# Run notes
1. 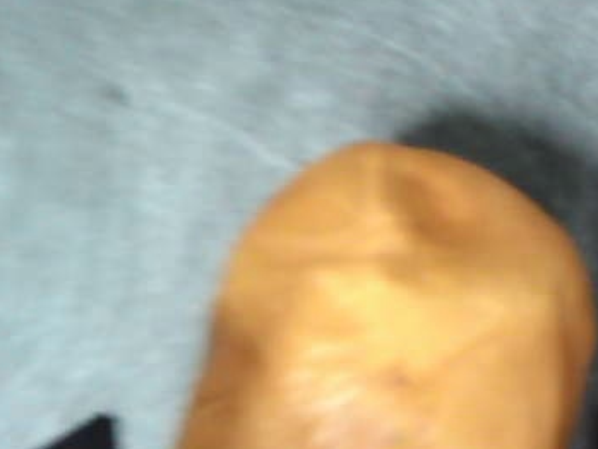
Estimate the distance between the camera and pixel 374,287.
8.9 cm
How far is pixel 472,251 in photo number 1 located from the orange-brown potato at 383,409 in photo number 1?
2.1 cm
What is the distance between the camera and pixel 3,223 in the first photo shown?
16.0 cm
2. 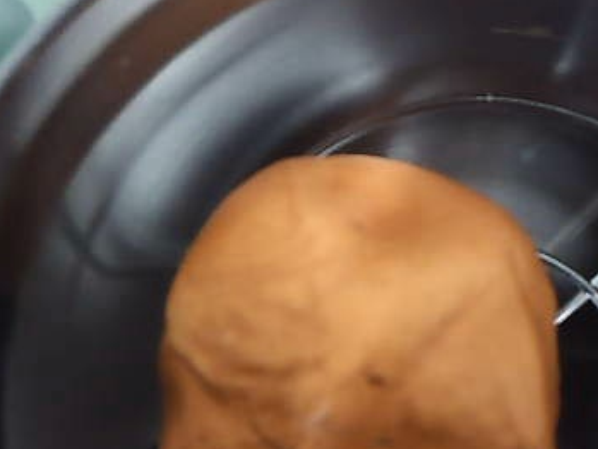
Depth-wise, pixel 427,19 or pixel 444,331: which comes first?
pixel 444,331
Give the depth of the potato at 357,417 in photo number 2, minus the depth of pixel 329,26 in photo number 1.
-5.6 cm
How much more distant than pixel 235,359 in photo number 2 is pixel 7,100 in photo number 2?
4.1 cm
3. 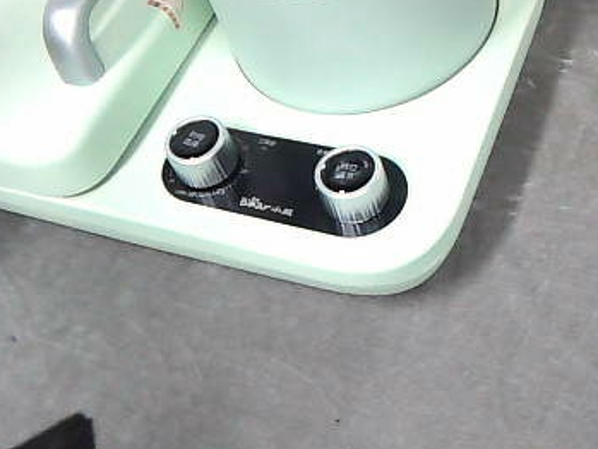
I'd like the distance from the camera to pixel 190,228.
39.3 cm
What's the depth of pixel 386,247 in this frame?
35.7 cm
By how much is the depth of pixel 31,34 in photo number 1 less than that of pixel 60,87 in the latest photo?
27.0 cm
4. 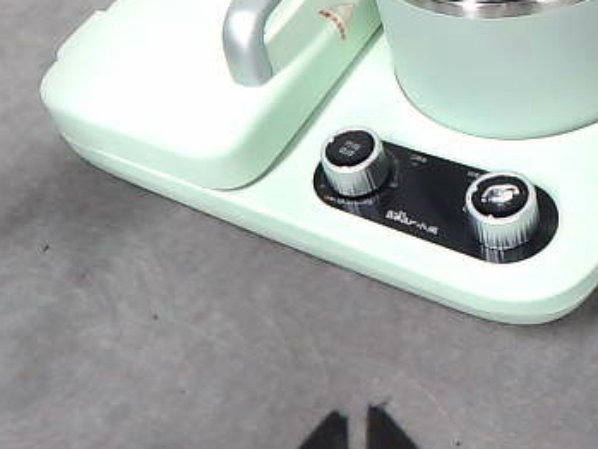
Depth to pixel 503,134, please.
39.7 cm
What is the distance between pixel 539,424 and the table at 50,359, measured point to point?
28.6 cm
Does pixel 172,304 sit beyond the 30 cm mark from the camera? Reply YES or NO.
YES
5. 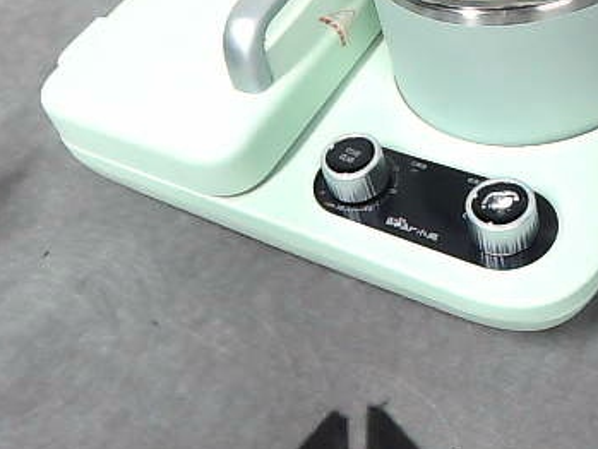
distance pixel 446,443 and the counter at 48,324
26.1 cm
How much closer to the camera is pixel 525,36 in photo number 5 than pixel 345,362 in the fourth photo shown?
6.9 cm
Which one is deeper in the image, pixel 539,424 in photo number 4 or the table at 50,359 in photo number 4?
the table at 50,359 in photo number 4
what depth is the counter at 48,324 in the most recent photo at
49.2 cm
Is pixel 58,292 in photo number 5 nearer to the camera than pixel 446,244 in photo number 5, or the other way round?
pixel 446,244 in photo number 5
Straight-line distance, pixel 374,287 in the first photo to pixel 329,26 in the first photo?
6.1 cm
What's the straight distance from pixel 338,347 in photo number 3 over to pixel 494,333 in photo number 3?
7.9 cm
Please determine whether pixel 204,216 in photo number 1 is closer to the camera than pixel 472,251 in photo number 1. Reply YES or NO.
NO
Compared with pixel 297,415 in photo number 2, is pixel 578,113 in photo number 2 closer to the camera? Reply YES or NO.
NO
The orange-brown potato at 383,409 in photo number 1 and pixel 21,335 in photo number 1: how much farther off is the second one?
7.4 cm
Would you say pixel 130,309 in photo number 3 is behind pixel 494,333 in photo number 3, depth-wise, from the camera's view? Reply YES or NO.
YES
